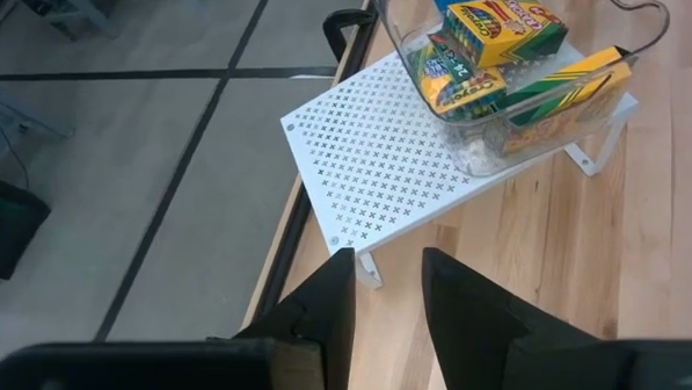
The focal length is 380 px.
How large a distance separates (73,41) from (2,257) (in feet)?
7.029

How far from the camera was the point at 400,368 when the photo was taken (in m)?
0.440

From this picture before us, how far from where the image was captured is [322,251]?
546 millimetres

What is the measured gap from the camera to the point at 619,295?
0.387m

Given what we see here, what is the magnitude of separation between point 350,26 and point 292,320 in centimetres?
74.1

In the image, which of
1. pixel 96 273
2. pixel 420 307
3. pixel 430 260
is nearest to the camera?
pixel 430 260

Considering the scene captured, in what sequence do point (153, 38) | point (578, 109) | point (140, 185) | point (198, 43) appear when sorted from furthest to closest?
1. point (153, 38)
2. point (198, 43)
3. point (140, 185)
4. point (578, 109)

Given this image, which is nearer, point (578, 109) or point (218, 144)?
point (578, 109)

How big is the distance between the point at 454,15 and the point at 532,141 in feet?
0.473

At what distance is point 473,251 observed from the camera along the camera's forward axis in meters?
0.466

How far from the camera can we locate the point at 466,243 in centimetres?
47.3

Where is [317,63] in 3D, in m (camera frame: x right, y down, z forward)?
(-0.159, -0.734, 2.103)

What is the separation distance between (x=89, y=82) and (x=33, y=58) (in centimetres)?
108.1

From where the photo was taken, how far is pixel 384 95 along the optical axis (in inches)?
17.47

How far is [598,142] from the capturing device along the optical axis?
1.522ft

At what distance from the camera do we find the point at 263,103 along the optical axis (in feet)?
6.975

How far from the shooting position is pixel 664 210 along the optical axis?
404 mm

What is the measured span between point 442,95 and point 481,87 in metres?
0.036

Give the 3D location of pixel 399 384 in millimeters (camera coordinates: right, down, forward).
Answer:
(63, 221, 433)

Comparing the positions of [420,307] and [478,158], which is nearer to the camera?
[478,158]

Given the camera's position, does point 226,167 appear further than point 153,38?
No

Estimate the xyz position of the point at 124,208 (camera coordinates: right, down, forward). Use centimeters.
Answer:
(-126.0, 7.6, 216.8)

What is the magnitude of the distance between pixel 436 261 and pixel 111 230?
243.8 cm
